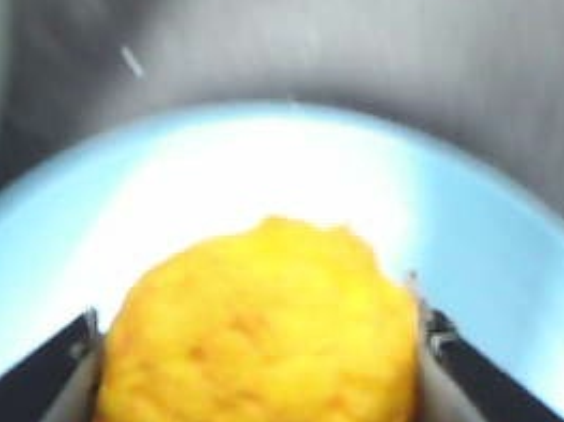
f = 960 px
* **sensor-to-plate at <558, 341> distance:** 9.4 inches.
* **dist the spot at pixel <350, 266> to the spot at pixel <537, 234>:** 4.8 inches.
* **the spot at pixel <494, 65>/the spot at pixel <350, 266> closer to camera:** The spot at pixel <350, 266>.
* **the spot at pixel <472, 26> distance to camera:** 10.1 inches.
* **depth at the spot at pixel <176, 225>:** 9.7 inches.
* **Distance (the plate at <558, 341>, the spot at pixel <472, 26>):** 3.3 inches.
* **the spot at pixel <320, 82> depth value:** 10.1 inches.
